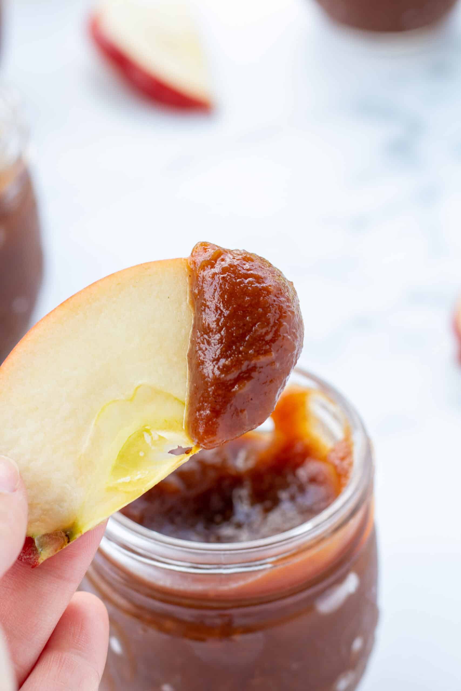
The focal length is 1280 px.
Operator: Distance to the red apple skin located at x=141, y=75 exceeds distance to the jar rim located at x=262, y=545 by how much? Round it.
Robot: 26 centimeters
Operator: Find which of point x=74, y=172 and point x=141, y=452 lies farther from the camera.
Robot: Point x=74, y=172
Operator: Report the depth value at point x=273, y=290. Round it.
Robot: 25 centimeters
Operator: I want to know how far point x=241, y=189 is from the camera. Round it.
Robot: 51 centimeters
Operator: how far is it the red apple skin located at x=141, y=75 to the jar rim located at x=262, y=545
Round it.
Robot: 31 centimeters
Operator: So how far is point x=74, y=172 from point x=241, y=189? Round it.
Robot: 7 centimeters
